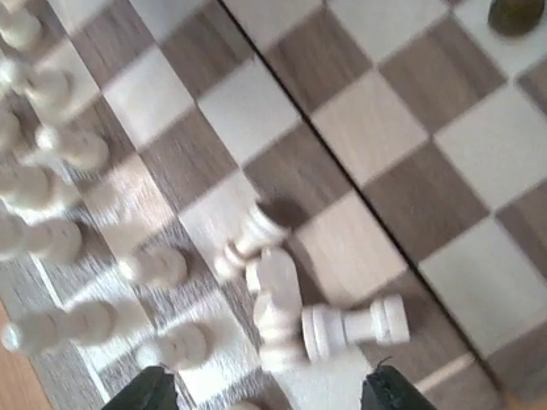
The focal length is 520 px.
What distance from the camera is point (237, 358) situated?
0.581ft

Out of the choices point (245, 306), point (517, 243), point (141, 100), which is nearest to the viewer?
point (517, 243)

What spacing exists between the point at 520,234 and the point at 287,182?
7.5 centimetres

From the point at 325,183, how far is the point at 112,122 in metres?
0.09

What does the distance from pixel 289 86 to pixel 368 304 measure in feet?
0.26

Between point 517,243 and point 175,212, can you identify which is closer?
point 517,243

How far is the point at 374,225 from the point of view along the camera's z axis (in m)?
0.17

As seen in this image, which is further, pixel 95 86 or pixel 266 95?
pixel 95 86

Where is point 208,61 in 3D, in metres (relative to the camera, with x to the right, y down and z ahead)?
(-0.024, -0.054, 0.192)

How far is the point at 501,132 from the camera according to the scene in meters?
0.16

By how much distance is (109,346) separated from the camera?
191 millimetres

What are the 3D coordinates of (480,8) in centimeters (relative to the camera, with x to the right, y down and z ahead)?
(6.7, -6.3, 16.7)

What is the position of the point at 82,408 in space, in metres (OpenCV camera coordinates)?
(-0.073, 0.077, 0.192)

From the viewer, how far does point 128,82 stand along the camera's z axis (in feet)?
0.66

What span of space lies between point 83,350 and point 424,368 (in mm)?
124

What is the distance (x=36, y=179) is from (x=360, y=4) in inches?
5.46

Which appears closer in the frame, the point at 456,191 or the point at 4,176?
the point at 456,191

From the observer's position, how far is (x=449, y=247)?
0.530 ft

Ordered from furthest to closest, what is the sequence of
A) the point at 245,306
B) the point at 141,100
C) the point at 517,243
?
the point at 141,100
the point at 245,306
the point at 517,243

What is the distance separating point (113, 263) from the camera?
195 millimetres

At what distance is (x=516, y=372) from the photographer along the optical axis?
0.15 m

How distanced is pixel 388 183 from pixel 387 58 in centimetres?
4.2

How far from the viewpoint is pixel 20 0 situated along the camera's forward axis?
0.725 feet
